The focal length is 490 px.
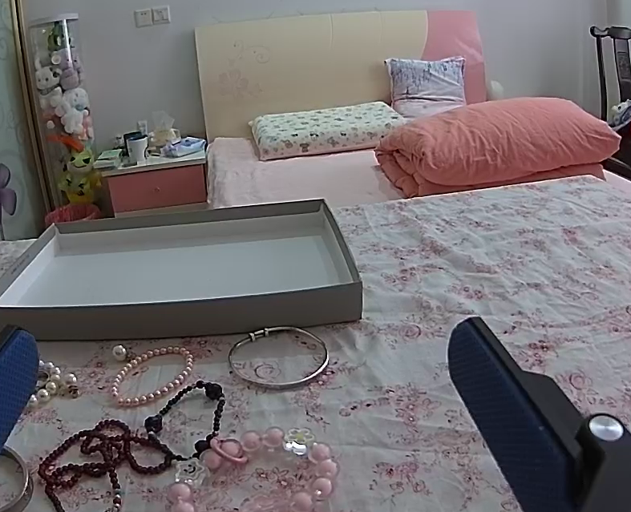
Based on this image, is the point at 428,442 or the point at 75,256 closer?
the point at 428,442

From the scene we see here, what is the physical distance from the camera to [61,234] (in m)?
0.539

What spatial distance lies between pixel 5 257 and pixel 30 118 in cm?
200.1

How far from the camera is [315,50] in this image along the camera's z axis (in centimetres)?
226.2

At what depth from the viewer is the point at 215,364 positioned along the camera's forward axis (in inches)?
13.86

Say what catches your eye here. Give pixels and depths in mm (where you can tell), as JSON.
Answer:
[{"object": "thin silver bangle", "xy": [280, 360]}, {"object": "black bead bracelet", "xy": [190, 409]}, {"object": "chunky pink bead bracelet", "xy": [254, 481]}, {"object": "floral bedspread", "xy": [527, 273], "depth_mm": 443}]

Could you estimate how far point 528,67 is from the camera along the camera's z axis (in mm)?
2604

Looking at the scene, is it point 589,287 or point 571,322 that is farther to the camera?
point 589,287

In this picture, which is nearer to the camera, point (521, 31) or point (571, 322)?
point (571, 322)

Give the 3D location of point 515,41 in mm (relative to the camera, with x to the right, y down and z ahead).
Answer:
(1204, -1188, 2522)

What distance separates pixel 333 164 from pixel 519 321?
155.3 cm

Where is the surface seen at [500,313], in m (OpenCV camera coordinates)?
(0.153, 0.051, 0.389)

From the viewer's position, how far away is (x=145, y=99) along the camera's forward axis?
2258 mm

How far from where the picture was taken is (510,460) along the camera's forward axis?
8.3cm

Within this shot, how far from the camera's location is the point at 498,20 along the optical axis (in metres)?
2.453

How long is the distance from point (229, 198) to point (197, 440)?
4.566ft

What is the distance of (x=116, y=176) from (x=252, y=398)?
6.446 feet

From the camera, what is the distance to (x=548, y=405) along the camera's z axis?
8.0 cm
